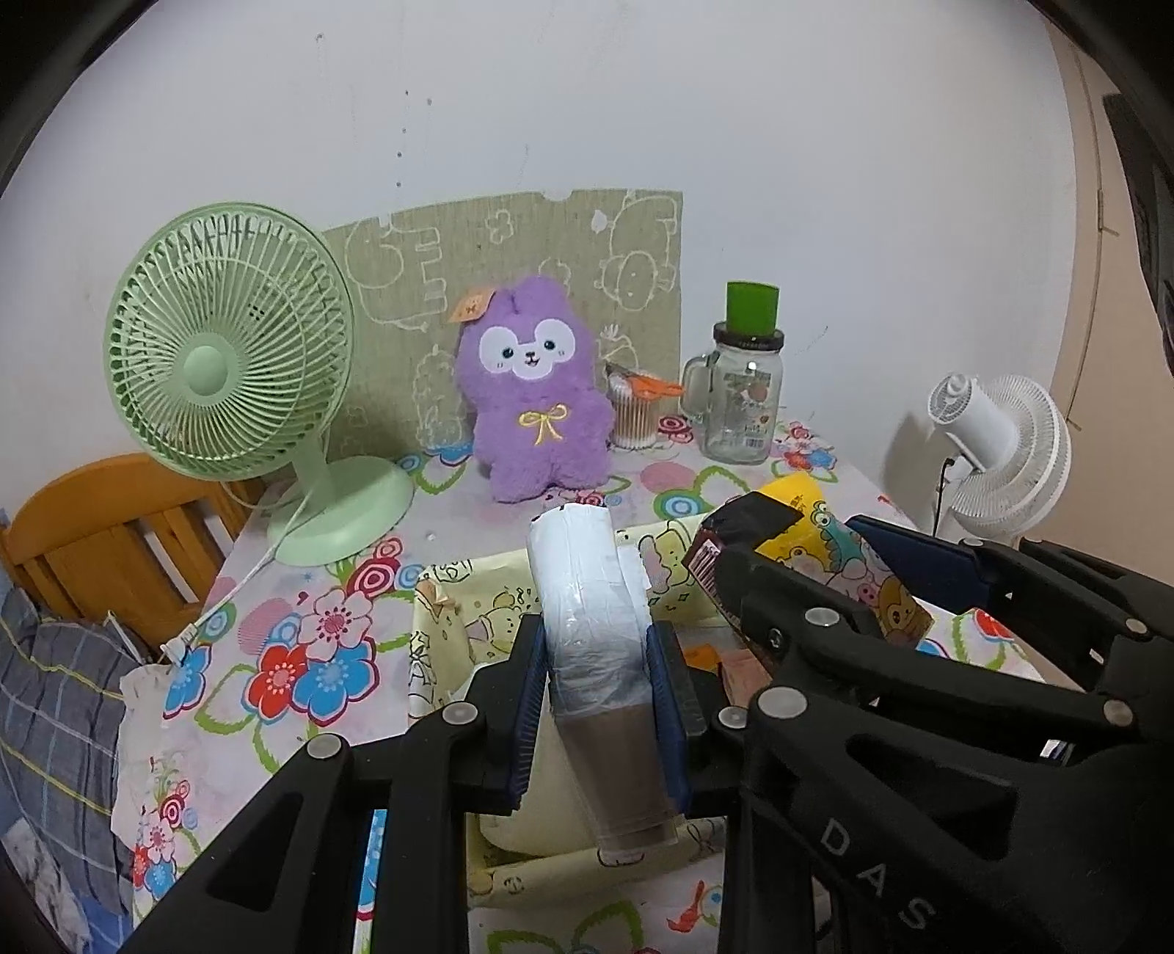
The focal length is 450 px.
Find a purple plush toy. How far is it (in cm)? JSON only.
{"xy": [527, 356], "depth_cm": 39.2}
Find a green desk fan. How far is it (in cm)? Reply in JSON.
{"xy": [230, 323], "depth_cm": 19.8}
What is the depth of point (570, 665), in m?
0.104
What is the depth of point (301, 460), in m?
0.364
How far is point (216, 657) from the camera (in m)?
0.269
